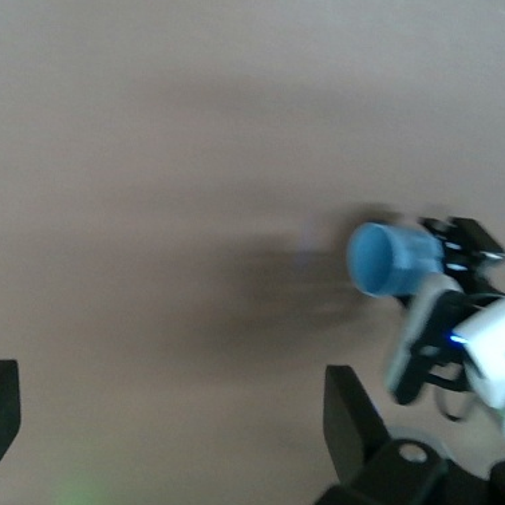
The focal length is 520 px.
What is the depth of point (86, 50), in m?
0.46
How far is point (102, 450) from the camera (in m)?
0.60
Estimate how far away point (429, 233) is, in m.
0.53
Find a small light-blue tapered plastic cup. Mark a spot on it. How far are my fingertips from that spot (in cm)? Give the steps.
Where the fingertips would meet: at (172, 393), depth ≈ 16.4 cm
Small light-blue tapered plastic cup: at (390, 257), depth ≈ 51.6 cm
Ahead = object depth - fingertip depth = 51.6 - 16.4 = 35.2 cm
Right of the fingertips ≈ 19.5 cm
Down from the fingertips ≈ -0.2 cm
Total distance = √(ahead² + right² + down²) = √(35.2² + 19.5² + (-0.2)²) = 40.2 cm
